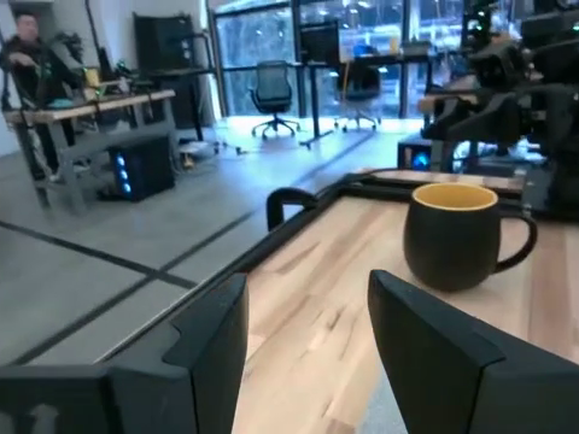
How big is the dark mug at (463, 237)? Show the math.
Physical span ~ 14.5 cm
Opposite edges: (404, 237), (537, 237)
Span in the image = 537 - 404 = 133 px
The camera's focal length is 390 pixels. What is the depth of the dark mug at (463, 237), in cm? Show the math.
Depth = focal length * physical span / span in the image = 390 * 14.5 / 133 = 42.5 cm
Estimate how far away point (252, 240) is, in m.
2.27
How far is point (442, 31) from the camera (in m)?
3.80
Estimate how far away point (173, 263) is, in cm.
209.3
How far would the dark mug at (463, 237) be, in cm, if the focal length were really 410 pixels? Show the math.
Depth = focal length * physical span / span in the image = 410 * 14.5 / 133 = 44.7 cm
